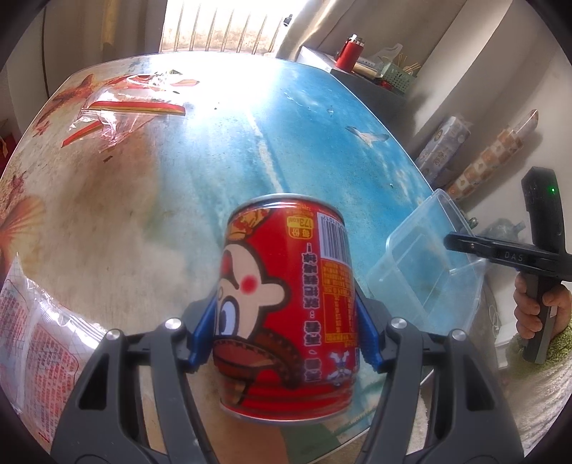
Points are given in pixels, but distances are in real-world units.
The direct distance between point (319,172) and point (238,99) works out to 14.2 centimeters.
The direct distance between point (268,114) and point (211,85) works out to 9.7 centimeters.
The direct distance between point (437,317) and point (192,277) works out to 22.0 centimeters.
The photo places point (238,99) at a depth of 23.4 centimeters.
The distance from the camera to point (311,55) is 81.9 centimeters.
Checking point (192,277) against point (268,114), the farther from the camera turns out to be point (268,114).
